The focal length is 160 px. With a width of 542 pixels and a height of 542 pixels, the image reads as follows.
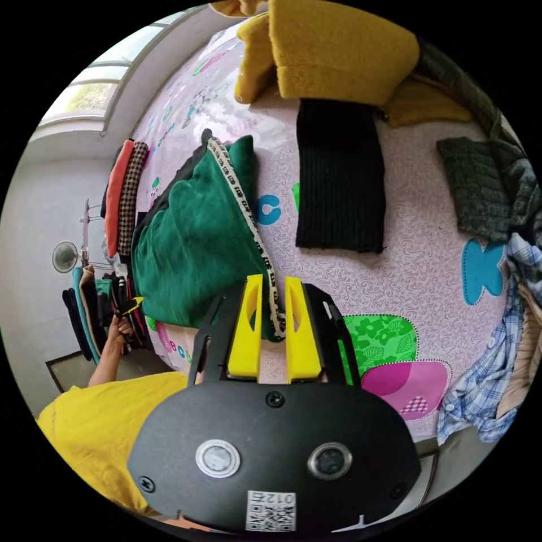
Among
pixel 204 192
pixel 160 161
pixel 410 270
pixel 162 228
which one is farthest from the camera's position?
pixel 160 161

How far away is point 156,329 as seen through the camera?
1.794ft

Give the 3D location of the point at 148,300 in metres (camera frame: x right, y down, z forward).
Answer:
(-0.393, 0.079, 0.415)

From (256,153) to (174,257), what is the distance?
23.9 cm

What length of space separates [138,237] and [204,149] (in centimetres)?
41.7

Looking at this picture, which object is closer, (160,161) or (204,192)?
(204,192)

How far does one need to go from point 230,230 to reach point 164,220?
240mm

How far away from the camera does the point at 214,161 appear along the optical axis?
7.81 inches

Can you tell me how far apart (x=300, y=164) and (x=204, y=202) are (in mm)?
150

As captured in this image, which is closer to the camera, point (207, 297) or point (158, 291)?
point (207, 297)

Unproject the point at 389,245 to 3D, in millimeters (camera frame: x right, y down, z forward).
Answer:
(127, -33, 142)

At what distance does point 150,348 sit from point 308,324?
36.44 inches

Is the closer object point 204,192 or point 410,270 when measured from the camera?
point 410,270

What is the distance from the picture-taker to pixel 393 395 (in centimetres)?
14.8

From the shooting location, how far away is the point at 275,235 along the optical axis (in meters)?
0.21

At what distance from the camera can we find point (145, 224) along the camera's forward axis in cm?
41.1

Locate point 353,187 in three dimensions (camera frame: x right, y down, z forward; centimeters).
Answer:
(8.7, -9.4, 14.2)

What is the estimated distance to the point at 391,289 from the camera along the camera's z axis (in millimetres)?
147

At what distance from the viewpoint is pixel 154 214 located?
37.4 cm

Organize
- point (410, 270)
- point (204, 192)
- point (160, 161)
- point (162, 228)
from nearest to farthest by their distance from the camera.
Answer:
1. point (410, 270)
2. point (204, 192)
3. point (162, 228)
4. point (160, 161)

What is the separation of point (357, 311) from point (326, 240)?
3.61 inches

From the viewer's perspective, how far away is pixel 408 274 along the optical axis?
135mm

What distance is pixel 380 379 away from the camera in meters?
0.16
